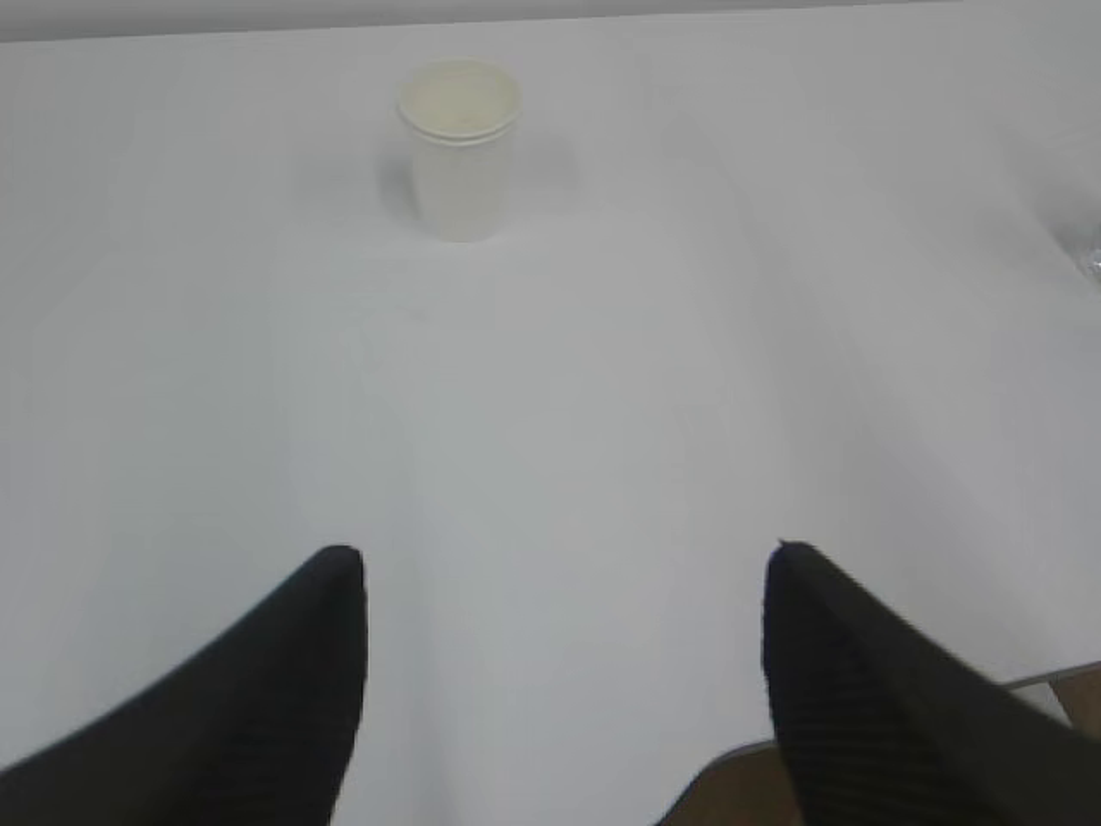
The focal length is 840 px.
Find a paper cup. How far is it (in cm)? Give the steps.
Location: (460, 104)
Opposite edges: (458, 61), (458, 240)
Size in the image = 240 − 61 = 179 px
Actual size ≈ 10.3 cm
Distance = focal length × actual size ÷ size in the image = 840 × 10.3 ÷ 179 = 48.3 cm
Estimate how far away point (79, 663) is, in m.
0.358
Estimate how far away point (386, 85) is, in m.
0.621
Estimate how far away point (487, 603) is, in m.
0.387
